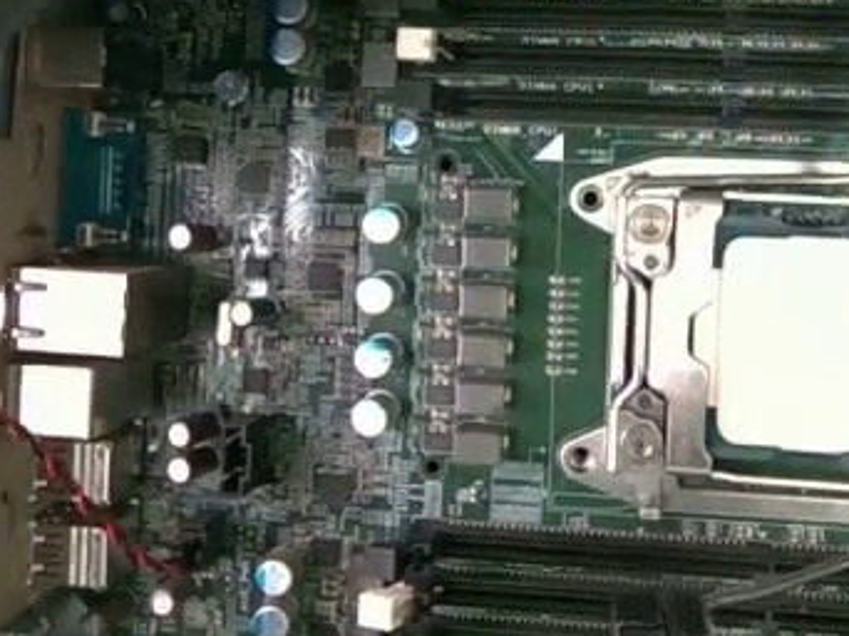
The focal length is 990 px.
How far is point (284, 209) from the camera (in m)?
0.215
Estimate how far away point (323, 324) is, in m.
0.214
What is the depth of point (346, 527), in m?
0.214
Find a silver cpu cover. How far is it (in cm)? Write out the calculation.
Location: (813, 329)
Edges: (806, 520), (817, 162)
Apparent size = sqrt((817 - 806)**2 + (520 - 162)**2) = 358 px
Actual size ~ 7.7 cm
Depth = focal length * actual size / apparent size = 990 * 7.7 / 358 = 21.3 cm
